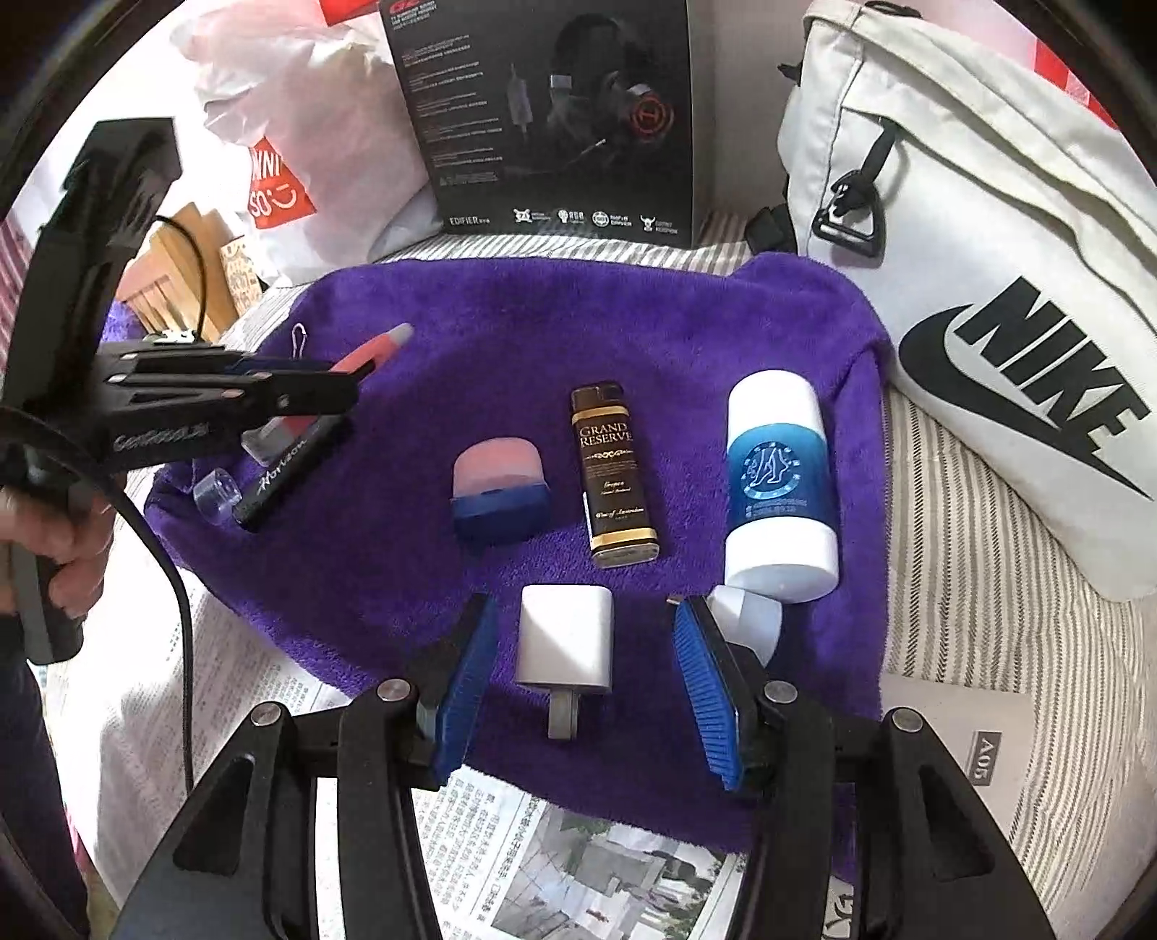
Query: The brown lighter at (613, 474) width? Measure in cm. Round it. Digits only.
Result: 2
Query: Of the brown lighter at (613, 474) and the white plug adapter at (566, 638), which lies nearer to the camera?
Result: white plug adapter
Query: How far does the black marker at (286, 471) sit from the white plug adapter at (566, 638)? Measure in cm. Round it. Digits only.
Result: 17
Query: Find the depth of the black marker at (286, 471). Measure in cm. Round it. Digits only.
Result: 18
